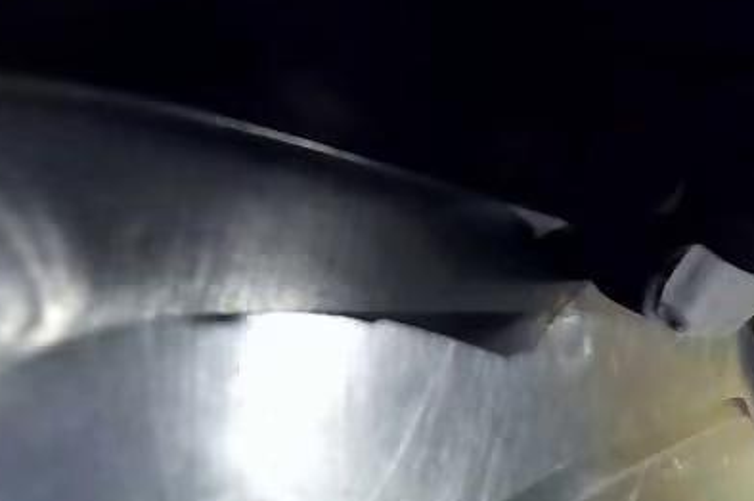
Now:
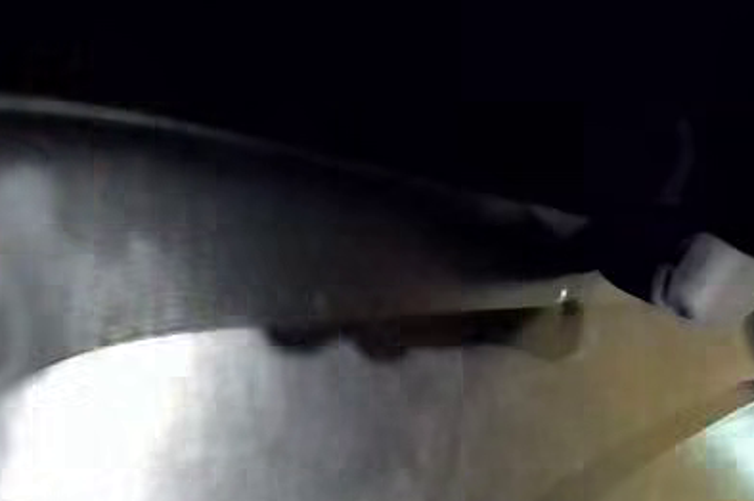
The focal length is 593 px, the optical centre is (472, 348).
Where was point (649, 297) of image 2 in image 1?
on the gripper
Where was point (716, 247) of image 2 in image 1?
on the gripper
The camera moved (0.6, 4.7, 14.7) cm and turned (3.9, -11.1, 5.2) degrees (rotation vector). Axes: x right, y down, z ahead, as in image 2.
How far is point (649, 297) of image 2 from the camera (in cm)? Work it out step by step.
Same point in image 1: it moves with the camera, so can't triangulate
Depth by eye ~ 10.3 cm
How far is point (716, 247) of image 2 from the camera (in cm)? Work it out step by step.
Same point in image 1: it moves with the camera, so can't triangulate
Depth by eye ~ 8.5 cm
